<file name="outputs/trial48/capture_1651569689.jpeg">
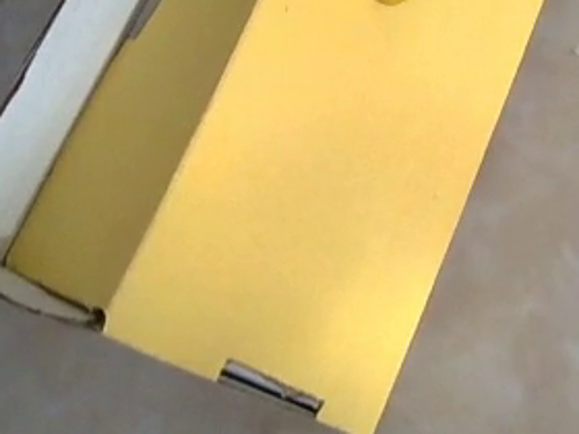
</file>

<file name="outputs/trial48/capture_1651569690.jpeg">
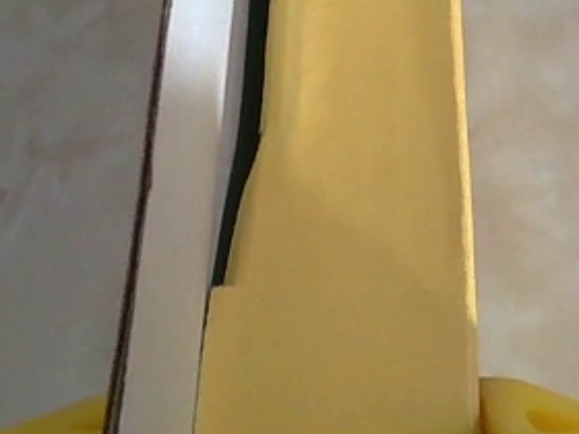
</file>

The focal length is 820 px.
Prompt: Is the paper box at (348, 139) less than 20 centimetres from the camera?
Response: Yes.

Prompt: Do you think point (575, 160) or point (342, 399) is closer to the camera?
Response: Point (342, 399), by the look of it.

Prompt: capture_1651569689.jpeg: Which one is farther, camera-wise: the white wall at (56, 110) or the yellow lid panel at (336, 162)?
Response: That would be the yellow lid panel.

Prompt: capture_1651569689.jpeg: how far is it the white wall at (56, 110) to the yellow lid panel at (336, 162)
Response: The distance is about 6.8 centimetres.

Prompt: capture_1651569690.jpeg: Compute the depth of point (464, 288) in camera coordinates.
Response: Estimated at 8.7 centimetres.

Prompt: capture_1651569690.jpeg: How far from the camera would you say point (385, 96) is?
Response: It's roughly 9.5 centimetres from the lens.

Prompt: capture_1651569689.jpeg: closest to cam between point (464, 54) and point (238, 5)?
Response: Point (238, 5) is in front.

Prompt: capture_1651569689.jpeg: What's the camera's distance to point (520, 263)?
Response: 27.0 centimetres.

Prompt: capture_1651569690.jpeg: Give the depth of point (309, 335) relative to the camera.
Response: About 8.6 centimetres from the camera.

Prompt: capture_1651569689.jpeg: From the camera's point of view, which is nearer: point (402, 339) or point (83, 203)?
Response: Point (83, 203) is in front.

